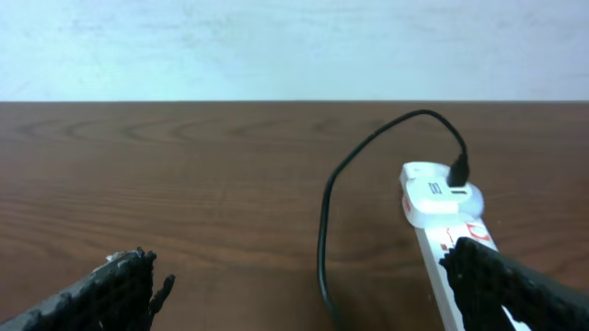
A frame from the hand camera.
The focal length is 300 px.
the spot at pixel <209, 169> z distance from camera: 0.421 m
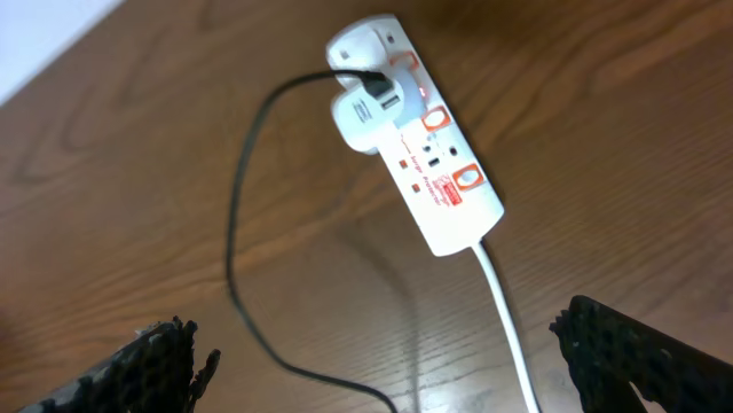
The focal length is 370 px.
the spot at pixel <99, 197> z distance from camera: 0.437 m
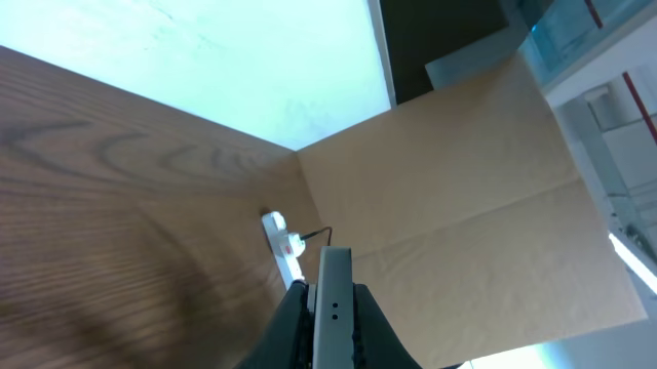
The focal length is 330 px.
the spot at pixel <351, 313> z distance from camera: 0.081 m
